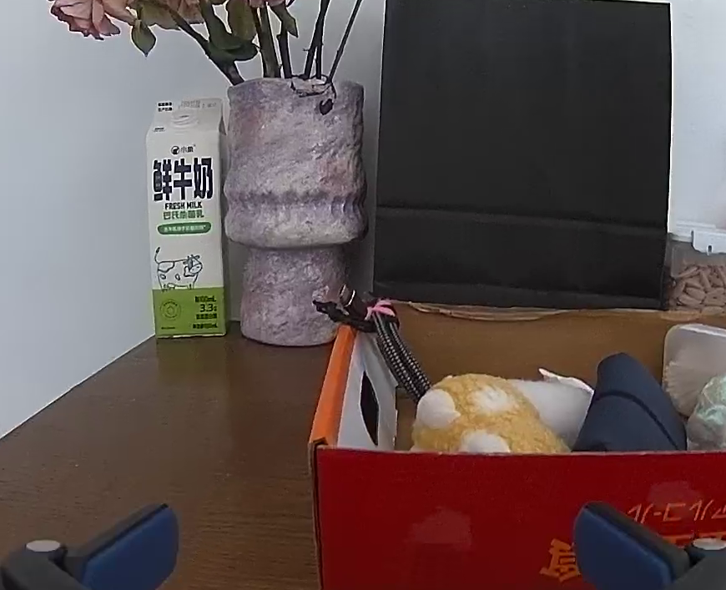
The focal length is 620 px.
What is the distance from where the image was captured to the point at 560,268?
518mm

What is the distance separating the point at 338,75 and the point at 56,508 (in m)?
0.494

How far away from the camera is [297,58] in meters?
0.526

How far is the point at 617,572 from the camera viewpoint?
0.343 feet

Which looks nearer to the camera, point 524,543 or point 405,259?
point 524,543

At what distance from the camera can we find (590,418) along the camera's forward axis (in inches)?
10.40

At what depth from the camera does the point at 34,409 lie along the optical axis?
2.521 ft

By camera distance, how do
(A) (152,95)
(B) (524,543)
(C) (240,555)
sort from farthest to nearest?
(A) (152,95) → (C) (240,555) → (B) (524,543)

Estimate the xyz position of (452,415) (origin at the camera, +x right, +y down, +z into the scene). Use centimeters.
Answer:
(4.2, 5.6, 28.9)

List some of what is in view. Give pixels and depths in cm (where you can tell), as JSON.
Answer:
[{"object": "black cable", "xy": [395, 346]}, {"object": "yellow plush toy", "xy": [486, 426], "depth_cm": 27.3}, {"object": "black paper bag", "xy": [519, 154], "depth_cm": 50.8}, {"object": "red cardboard box", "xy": [632, 505]}, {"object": "milk carton", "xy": [185, 221], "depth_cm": 57.7}]

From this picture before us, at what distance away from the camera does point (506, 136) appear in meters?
0.508

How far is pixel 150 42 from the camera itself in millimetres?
484

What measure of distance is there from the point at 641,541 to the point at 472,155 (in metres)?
0.449

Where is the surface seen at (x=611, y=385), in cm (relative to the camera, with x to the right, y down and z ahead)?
(12.3, 4.3, 28.9)

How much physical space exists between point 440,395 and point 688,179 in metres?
0.455

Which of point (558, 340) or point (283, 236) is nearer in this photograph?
point (558, 340)

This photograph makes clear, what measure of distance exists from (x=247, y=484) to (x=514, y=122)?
36.3cm

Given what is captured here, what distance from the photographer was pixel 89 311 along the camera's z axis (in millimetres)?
720
